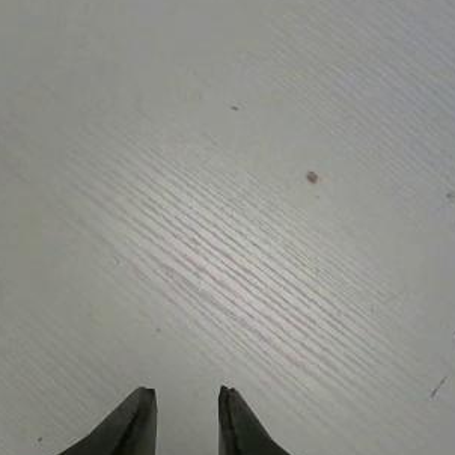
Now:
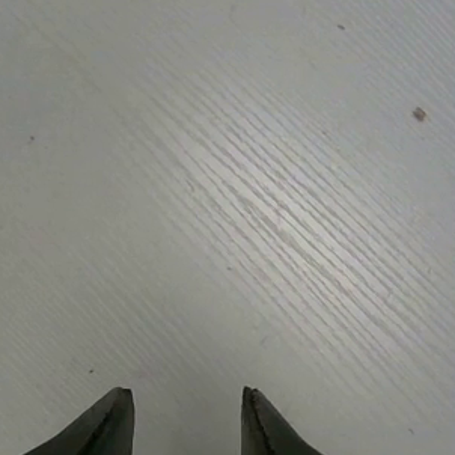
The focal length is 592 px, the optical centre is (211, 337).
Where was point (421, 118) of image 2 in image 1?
[313, 180]
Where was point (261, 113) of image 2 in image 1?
[173, 189]
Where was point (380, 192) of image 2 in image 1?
[286, 248]
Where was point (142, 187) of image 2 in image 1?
[72, 264]
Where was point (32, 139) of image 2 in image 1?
out of view
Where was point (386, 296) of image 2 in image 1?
[302, 339]
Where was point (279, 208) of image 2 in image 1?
[198, 271]
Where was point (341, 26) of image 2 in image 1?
[235, 108]
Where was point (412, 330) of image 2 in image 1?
[329, 368]
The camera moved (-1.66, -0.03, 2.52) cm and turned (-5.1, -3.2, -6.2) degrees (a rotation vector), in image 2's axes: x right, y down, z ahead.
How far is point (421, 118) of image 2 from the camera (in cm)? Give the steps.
In image 1: (313, 180)
Lens distortion: small
Corrected for the turn = (313, 180) rotated by (5.1, 3.2, 6.2) degrees = (371, 134)
Disparity in x = 371 - 421 = -50 px
Pixels from centre = 371 - 211 = 160 px
Depth = (focal length * move right - pixels from centre * move ahead) / disparity = (592 * (-1.66) - 160 * 2.52) / (-50) = (-982.72 - 403.2) / (-50) = -1385.92 / (-50) = 27.7 cm
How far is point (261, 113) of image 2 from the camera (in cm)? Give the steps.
In image 1: (173, 189)
Lens distortion: small
Corrected for the turn = (173, 189) rotated by (5.1, 3.2, 6.2) degrees = (225, 130)
Disparity in x = 225 - 261 = -36 px
Pixels from centre = 225 - 211 = 14 px
Depth = (focal length * move right - pixels from centre * move ahead) / disparity = (592 * (-1.66) - 14 * 2.52) / (-36) = (-982.72 - 35.28) / (-36) = -1018 / (-36) = 28.3 cm
